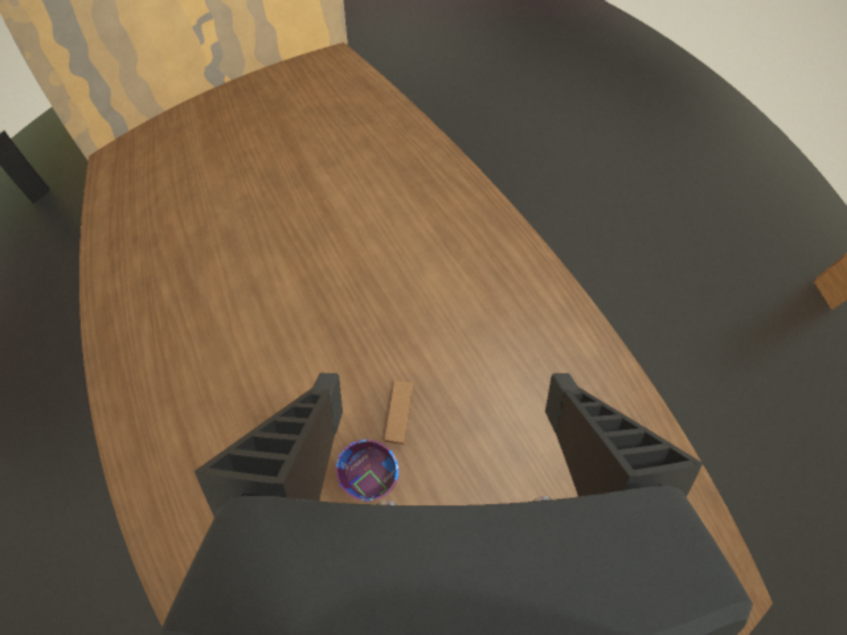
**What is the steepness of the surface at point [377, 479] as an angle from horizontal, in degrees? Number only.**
0

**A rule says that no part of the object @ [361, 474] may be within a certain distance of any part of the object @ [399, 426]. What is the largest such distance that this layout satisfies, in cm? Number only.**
1

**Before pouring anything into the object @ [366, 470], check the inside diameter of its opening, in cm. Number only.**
7

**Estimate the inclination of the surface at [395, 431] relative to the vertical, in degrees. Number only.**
90

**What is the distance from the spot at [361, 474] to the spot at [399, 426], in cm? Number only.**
8

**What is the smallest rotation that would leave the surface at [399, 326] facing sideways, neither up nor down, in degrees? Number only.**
90

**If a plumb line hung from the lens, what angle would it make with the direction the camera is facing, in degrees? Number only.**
26

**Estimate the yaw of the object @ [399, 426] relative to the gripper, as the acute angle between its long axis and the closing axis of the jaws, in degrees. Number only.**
82

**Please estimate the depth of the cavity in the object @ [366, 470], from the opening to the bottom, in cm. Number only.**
5

